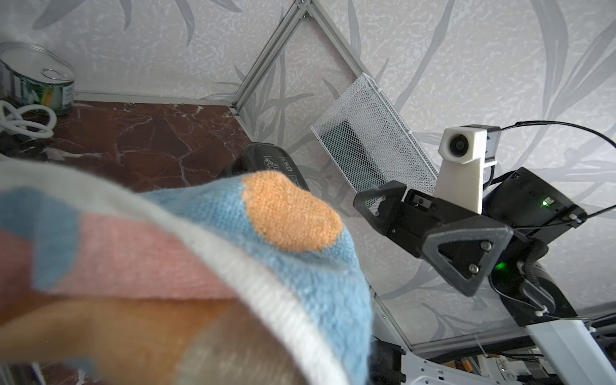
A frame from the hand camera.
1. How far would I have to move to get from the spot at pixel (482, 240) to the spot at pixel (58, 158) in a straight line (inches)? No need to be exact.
That's roughly 22 inches.
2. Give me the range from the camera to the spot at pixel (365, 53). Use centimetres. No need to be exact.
Roughly 58 centimetres.
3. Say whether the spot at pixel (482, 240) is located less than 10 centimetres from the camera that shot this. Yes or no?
No.
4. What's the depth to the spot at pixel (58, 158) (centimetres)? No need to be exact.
That's 34 centimetres.
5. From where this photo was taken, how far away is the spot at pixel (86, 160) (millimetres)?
About 359 millimetres.
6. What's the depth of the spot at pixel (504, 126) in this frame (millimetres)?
Looks like 496 millimetres.
